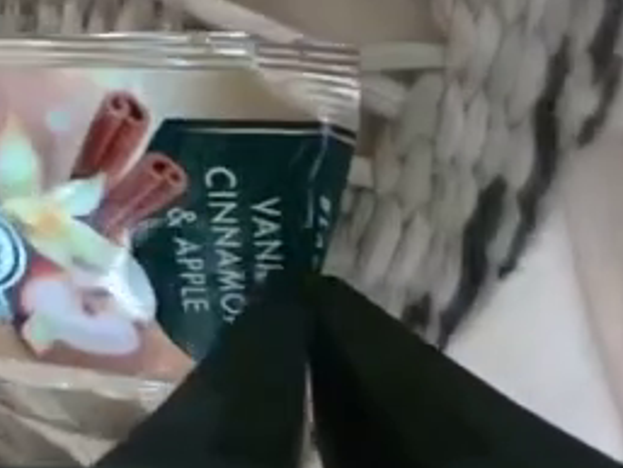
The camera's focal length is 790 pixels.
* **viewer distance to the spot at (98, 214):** 111 millimeters
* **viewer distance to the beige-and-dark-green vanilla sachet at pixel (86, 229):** 112 millimeters
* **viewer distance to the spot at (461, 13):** 108 millimeters
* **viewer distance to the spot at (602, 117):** 118 millimeters
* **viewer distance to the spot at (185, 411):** 69 millimeters
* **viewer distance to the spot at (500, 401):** 74 millimeters
